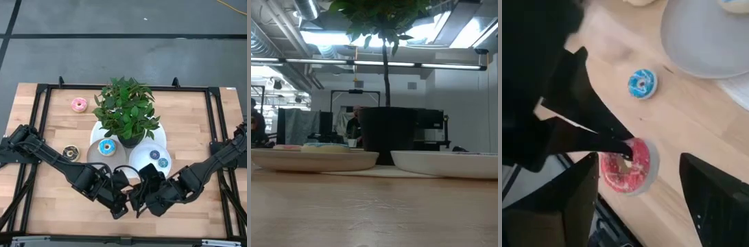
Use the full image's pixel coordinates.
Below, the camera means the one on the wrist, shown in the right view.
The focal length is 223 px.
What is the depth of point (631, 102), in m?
0.379
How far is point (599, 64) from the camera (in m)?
0.437
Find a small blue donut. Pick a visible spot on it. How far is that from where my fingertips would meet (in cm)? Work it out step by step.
Where the fingertips would meet: at (643, 160), depth: about 10.9 cm
Small blue donut: at (642, 81), depth: about 35.4 cm
Forward = object depth - fingertip depth = 35.4 - 10.9 = 24.5 cm
Right of the fingertips: about 2.2 cm
Down from the fingertips: about -8.3 cm
Distance = sqrt(forward^2 + right^2 + down^2) = sqrt(24.5^2 + 2.2^2 + (-8.3)^2) = 26.0 cm
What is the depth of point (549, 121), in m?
0.117
